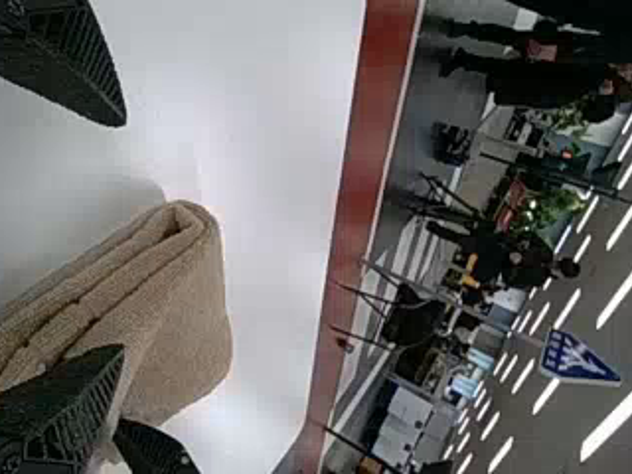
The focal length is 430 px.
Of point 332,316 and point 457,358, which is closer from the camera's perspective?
point 332,316

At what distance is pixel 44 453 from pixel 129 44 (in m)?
0.195

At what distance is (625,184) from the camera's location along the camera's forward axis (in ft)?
22.349

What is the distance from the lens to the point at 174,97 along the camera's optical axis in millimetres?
262

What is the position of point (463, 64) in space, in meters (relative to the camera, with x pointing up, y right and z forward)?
(1.439, 1.218, 3.591)

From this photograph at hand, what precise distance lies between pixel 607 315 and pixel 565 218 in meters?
2.806

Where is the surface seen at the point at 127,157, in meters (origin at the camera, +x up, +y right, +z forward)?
(0.048, -0.113, 0.249)

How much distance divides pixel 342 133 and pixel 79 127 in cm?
32.2

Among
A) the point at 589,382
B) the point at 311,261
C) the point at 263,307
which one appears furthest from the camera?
the point at 589,382

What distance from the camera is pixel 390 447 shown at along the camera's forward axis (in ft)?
24.822

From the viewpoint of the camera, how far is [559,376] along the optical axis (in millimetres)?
2879

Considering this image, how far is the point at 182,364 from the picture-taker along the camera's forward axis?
1.067 ft

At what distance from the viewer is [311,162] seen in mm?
454

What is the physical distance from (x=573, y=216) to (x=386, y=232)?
5739 millimetres

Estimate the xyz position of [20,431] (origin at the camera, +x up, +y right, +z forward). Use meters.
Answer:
(-0.059, -0.090, 0.125)

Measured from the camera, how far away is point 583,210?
7852 mm

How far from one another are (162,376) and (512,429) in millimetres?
7360

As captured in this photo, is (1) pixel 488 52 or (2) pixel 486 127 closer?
(1) pixel 488 52

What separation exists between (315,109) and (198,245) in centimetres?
20.4

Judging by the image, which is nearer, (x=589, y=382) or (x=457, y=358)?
(x=589, y=382)

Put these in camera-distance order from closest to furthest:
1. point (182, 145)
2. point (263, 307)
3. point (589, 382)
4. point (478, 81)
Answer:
point (182, 145) < point (263, 307) < point (589, 382) < point (478, 81)

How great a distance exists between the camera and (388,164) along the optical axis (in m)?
3.250

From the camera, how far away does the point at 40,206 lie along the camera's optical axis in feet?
0.701
